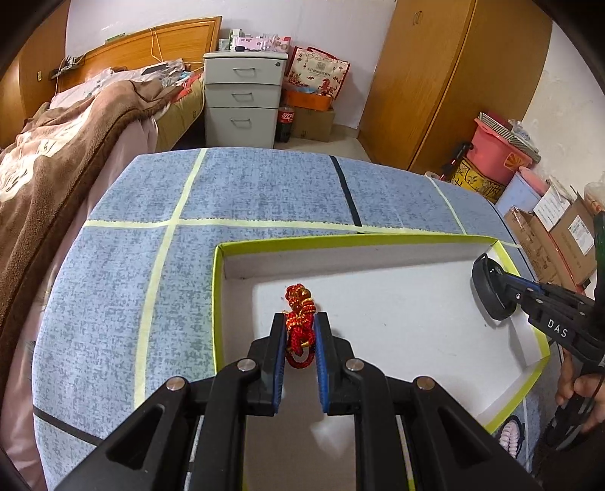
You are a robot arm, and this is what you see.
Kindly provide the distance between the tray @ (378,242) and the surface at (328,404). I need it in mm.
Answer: 118 mm
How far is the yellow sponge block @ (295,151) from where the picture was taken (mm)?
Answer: I can't answer that: there isn't a yellow sponge block in the photo.
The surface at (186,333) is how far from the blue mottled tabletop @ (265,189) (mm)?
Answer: 143 mm
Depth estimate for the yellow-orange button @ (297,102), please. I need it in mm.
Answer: I can't see the yellow-orange button here.
